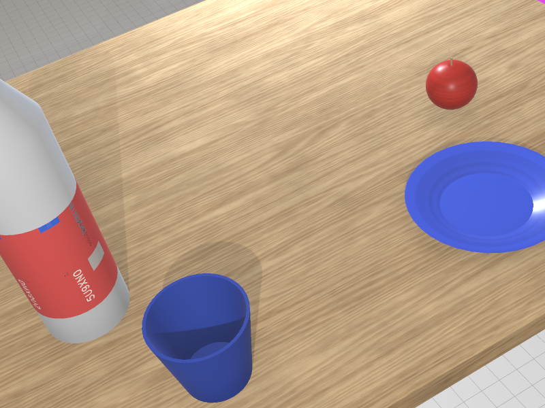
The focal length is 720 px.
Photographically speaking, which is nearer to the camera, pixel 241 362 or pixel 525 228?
pixel 241 362

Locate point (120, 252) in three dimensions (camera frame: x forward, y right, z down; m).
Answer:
(0.785, -0.166, 0.053)

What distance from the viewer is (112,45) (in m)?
1.118

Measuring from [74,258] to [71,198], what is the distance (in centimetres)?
5.8

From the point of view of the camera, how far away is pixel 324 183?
810 millimetres

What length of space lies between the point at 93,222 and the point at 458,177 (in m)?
0.384

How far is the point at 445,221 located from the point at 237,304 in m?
0.242

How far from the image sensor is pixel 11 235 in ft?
1.964

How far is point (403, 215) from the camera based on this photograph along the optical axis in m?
0.753

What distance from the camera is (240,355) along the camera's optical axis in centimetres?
59.4

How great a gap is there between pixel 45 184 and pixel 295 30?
0.574m

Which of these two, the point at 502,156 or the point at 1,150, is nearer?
the point at 1,150

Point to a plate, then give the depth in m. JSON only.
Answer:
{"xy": [480, 196], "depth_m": 0.749}

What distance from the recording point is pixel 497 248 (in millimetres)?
679

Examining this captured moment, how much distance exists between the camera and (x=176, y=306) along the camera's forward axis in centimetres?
63.5

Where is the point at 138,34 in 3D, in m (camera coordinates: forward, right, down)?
(1.131, -0.210, -0.267)

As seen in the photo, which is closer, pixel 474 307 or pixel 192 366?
pixel 192 366

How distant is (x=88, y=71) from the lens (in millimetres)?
1074

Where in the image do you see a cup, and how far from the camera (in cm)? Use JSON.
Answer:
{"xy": [200, 332], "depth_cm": 66.1}
